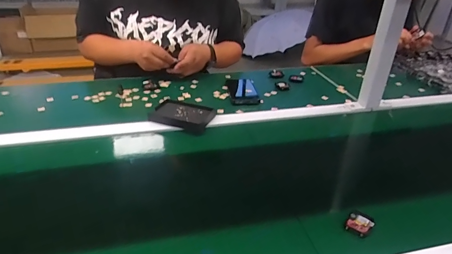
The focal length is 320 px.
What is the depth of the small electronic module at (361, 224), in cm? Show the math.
Opposite edges: (348, 215), (373, 227)
Real size ≈ 4.3 cm
Size in the image = √((373 − 348)² + (227 − 215)²) = 28 px
Depth = focal length × real size / size in the image = 320 × 4.3 / 28 = 49.1 cm
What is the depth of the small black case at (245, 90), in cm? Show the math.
Opposite edges: (226, 80), (259, 103)
Real size ≈ 11.6 cm
Size in the image = √((259 − 226)² + (103 − 80)²) = 40 px
Depth = focal length × real size / size in the image = 320 × 11.6 / 40 = 92.8 cm
